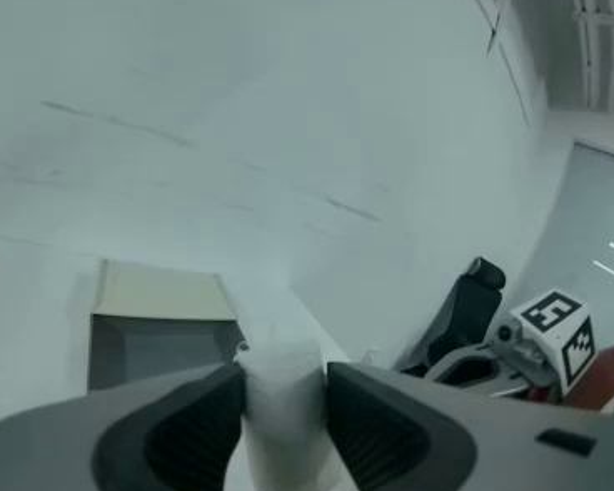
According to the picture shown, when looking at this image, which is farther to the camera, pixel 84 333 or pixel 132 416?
pixel 84 333

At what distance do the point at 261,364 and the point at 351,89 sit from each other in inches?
26.61

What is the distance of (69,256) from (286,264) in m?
0.539

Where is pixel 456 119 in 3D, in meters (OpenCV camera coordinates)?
(0.585, -0.484, 0.848)

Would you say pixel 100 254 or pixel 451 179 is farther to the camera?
pixel 451 179

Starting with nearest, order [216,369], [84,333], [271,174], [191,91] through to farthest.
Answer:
1. [216,369]
2. [84,333]
3. [191,91]
4. [271,174]

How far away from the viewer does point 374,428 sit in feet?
0.213

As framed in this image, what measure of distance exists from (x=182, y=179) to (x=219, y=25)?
12.47 inches

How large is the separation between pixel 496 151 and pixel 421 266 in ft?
2.435

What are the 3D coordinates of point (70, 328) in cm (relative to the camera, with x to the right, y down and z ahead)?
(-33.4, 12.0, 26.1)

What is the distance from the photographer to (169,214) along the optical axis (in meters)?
0.486

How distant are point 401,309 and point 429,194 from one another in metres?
0.623

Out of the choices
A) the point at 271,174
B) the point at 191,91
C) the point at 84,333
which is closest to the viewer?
the point at 84,333

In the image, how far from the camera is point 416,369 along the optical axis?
190.7cm

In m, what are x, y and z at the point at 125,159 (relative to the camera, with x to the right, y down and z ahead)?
(-0.340, -0.165, 0.392)

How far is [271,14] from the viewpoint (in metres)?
0.406

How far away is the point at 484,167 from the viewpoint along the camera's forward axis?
1.116 meters

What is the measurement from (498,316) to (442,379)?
6.648 ft

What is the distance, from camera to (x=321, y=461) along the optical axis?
88 mm

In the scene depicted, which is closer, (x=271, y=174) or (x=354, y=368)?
(x=354, y=368)

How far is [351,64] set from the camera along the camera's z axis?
548mm

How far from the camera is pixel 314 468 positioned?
0.286 ft

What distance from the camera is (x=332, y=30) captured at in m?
0.485
